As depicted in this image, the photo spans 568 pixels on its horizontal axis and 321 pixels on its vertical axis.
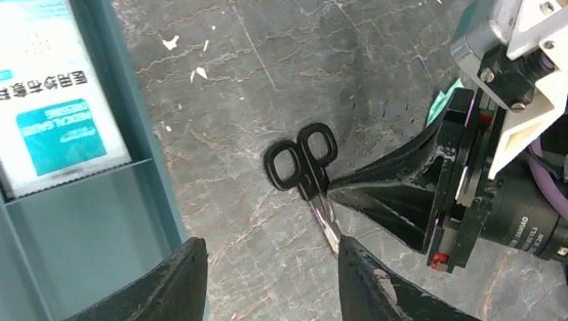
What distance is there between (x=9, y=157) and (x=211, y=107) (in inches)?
4.68

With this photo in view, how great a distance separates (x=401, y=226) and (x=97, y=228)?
0.626 feet

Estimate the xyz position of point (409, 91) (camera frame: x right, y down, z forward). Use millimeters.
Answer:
(106, -58, 382)

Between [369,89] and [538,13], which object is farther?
[369,89]

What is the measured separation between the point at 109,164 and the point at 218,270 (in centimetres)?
10.0

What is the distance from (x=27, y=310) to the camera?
0.746 feet

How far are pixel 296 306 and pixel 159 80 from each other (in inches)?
7.18

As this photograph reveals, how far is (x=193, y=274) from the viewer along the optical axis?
11.9 cm

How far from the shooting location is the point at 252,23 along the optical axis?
30.3cm

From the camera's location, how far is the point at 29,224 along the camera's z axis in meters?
0.230

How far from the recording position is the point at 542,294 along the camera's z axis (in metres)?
0.493

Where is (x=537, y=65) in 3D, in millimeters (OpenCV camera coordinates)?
(95, -36, 170)

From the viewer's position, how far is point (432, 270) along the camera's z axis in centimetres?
39.5

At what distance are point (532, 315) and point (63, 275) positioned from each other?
48.0cm

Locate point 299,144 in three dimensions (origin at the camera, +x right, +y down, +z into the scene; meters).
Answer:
(0.011, -0.011, 0.320)

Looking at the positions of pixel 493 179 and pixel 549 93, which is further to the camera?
pixel 493 179

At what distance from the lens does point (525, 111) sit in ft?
0.626

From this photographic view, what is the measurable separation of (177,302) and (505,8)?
172 millimetres

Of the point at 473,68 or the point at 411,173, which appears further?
the point at 411,173

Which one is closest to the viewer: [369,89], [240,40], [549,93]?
[549,93]

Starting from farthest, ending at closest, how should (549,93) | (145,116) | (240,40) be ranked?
(240,40) > (145,116) > (549,93)

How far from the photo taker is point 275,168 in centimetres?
31.1

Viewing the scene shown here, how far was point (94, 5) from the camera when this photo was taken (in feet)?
0.772
